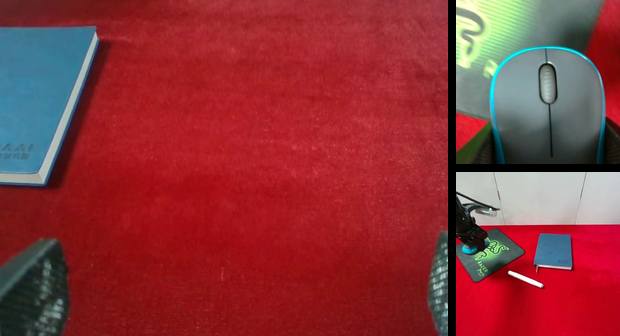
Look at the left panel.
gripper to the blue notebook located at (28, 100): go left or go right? For the blue notebook located at (28, 100), it's left.
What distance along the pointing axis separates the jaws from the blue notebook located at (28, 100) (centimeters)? Looks like 36.0 centimeters.
